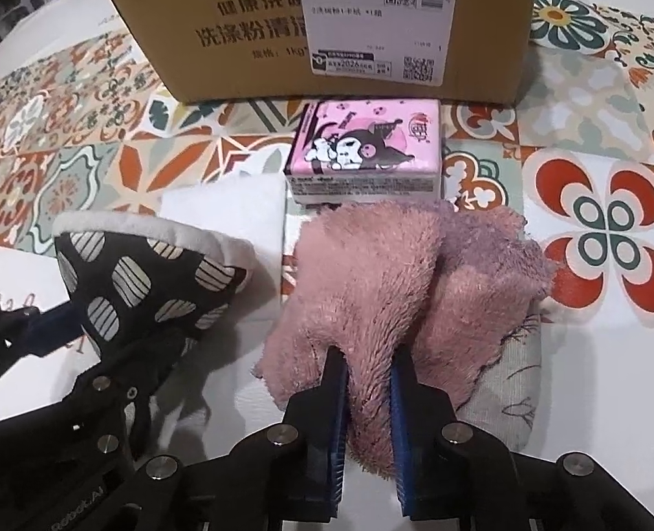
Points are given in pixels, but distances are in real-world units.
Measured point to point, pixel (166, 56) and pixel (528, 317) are 24 cm apart.
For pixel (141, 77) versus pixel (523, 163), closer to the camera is pixel (523, 163).
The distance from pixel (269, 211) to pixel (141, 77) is 21 cm.
